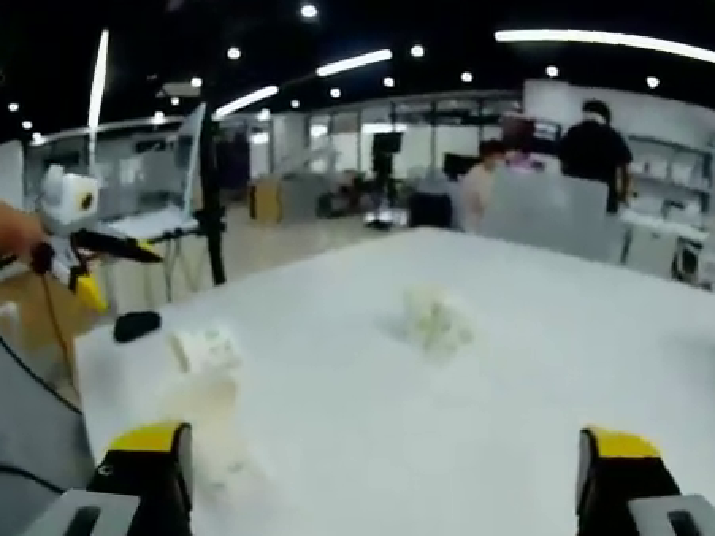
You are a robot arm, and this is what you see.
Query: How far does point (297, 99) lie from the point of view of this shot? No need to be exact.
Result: Roughly 5.68 m.
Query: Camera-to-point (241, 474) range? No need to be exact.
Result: Roughly 0.25 m.
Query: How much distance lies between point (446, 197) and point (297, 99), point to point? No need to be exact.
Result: Roughly 3.45 m.
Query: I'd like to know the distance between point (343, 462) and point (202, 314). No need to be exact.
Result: Roughly 0.42 m.
